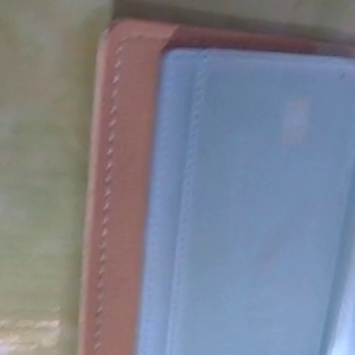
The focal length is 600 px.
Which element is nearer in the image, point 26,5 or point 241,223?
point 26,5

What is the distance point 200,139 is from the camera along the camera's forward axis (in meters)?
0.132

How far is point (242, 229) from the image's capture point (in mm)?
144

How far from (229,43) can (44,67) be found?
4.3cm

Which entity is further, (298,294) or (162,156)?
(298,294)

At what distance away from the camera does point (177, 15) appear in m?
0.131

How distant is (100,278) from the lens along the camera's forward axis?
0.435 feet

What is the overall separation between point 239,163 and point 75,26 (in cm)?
4.8

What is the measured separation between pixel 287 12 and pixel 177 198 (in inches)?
2.13

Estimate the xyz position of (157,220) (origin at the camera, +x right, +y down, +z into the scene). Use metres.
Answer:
(-0.004, 0.009, 0.132)

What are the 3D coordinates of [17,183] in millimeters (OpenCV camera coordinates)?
(-32, 1, 120)

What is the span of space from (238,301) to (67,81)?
0.069 meters

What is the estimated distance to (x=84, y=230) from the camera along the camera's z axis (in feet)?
0.430

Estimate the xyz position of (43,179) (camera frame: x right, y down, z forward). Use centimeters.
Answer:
(-2.8, 0.0, 12.3)

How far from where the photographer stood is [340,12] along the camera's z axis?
0.158m

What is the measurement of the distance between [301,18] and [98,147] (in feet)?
0.206

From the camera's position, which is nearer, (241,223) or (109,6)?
(109,6)

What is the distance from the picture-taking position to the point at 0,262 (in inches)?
4.81

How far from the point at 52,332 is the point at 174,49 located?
68mm

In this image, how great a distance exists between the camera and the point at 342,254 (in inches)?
6.49

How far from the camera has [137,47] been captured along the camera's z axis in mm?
124
